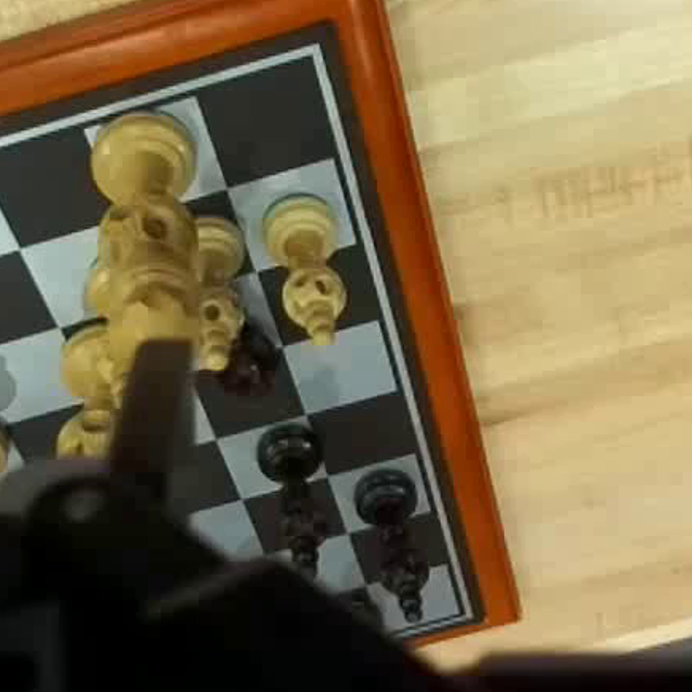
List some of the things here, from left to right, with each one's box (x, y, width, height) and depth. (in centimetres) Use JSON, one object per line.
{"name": "beige chess piece", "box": [56, 325, 63, 133], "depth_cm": 43.7}
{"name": "beige chess piece", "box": [91, 113, 109, 256], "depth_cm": 39.9}
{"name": "beige chess piece", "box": [194, 216, 51, 156], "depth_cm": 42.5}
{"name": "dark brown chess piece", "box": [216, 320, 66, 78], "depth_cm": 44.5}
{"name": "dark brown chess piece", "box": [256, 425, 69, 151], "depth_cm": 48.8}
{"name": "beige chess piece", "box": [262, 194, 85, 151], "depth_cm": 42.2}
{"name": "dark brown chess piece", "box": [353, 468, 77, 156], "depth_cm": 50.9}

